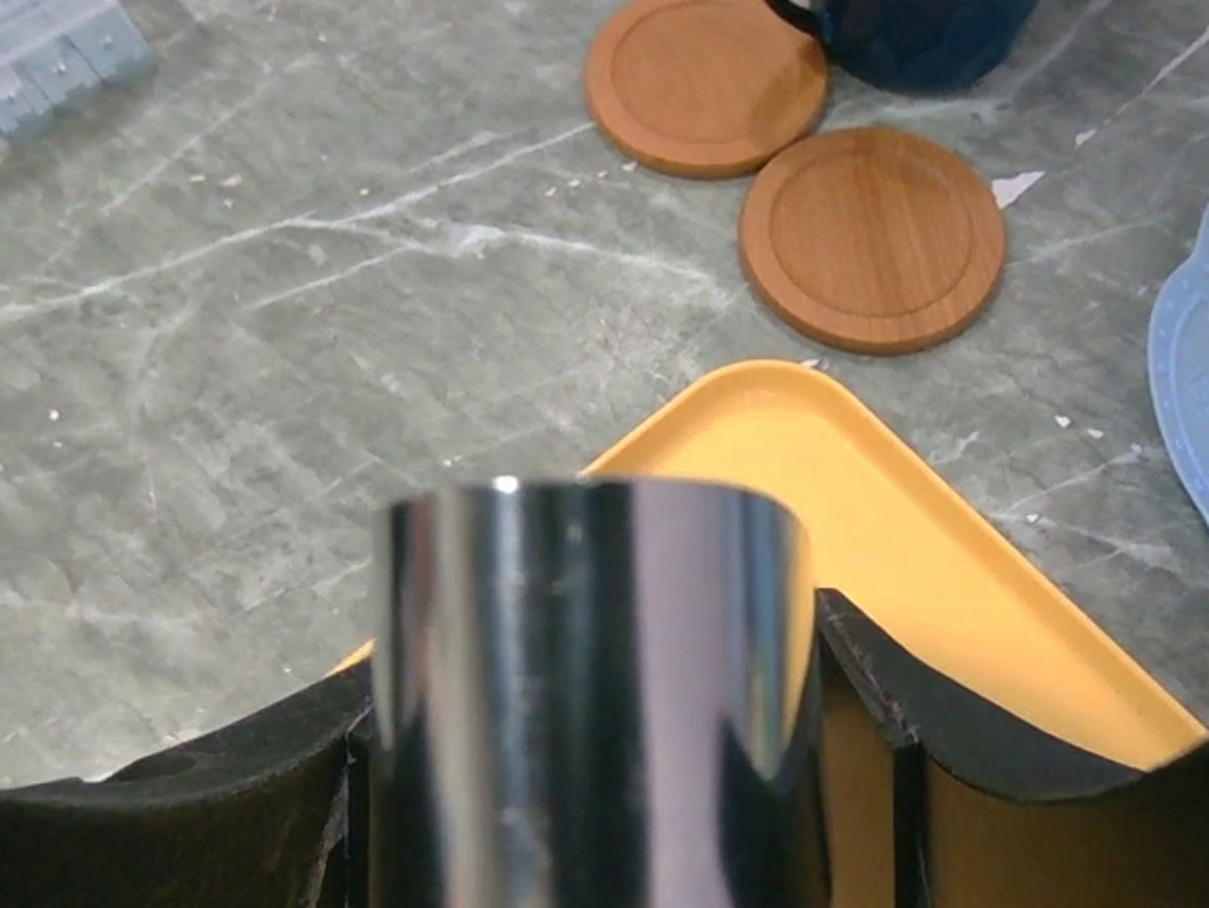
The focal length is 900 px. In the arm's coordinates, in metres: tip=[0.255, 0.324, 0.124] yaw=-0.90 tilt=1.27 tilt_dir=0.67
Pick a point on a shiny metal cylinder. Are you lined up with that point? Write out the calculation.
Shiny metal cylinder: at (601, 863)
Going straight down, the gripper lands at: (684, 717)
Error right in the image ≈ -0.001 m
Error up in the image ≈ -0.040 m
Image right, in the arm's axes = (cos(yaw), sin(yaw)) = (cos(-0.90), sin(-0.90)) = (0.622, -0.783)
Image up, in the arm's axes = (-sin(yaw), cos(yaw)) = (0.783, 0.622)
Move = error right × image right + error up × image up = -0.001 × (0.622, -0.783) + (-0.040) × (0.783, 0.622) = (-0.032, -0.024) m
Target = tip + move = (0.255, 0.324) + (-0.032, -0.024) = (0.223, 0.300) m
Distance to move = √((-0.032)² + (-0.024)²) = 0.040 m
Lined up (within 0.02 m)? 0.040 ≥ 0.02, so no
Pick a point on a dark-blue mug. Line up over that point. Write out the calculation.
Dark-blue mug: at (919, 46)
Going straight down, the gripper lands at: (684, 717)
Error right in the image ≈ 0.083 m
Error up in the image ≈ 0.227 m
Image right, in the arm's axes = (cos(yaw), sin(yaw)) = (cos(-0.90), sin(-0.90)) = (0.622, -0.783)
Image up, in the arm's axes = (-sin(yaw), cos(yaw)) = (0.783, 0.622)
Move = error right × image right + error up × image up = 0.083 × (0.622, -0.783) + 0.227 × (0.783, 0.622) = (0.229, 0.076) m
Target = tip + move = (0.255, 0.324) + (0.229, 0.076) = (0.484, 0.400) m
Distance to move = √(0.229² + 0.076²) = 0.241 m
Lined up before moving (within 0.02 m)? 0.241 ≥ 0.02, so no
